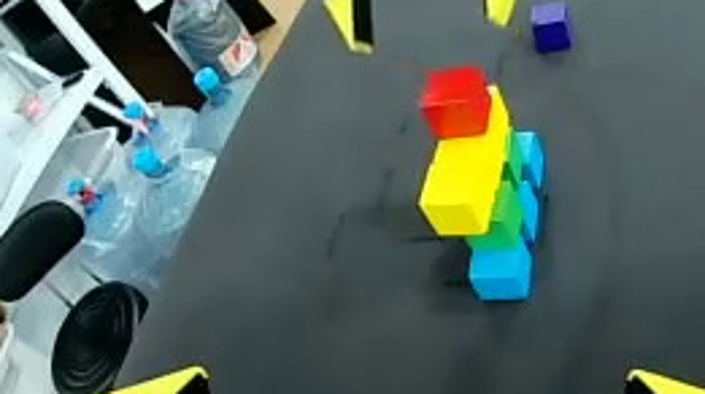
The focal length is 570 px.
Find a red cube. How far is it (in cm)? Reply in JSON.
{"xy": [455, 98], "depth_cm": 31.0}
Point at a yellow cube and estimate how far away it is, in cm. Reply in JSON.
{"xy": [460, 184], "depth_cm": 30.7}
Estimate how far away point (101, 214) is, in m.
1.325
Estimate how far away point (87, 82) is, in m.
1.488
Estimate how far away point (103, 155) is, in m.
1.515
